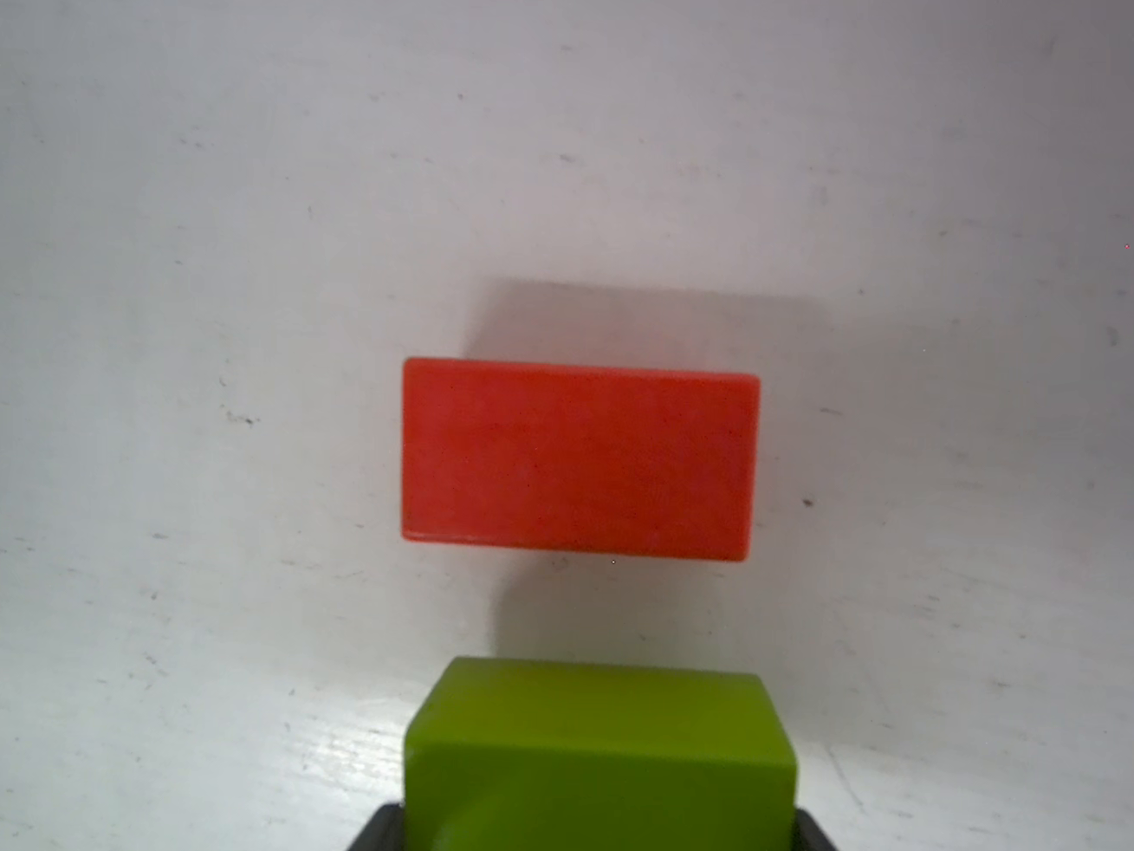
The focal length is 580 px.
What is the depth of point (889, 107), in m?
0.116
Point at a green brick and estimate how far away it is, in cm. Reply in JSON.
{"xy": [599, 788], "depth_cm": 8.7}
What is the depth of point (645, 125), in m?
0.117
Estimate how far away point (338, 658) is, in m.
0.131
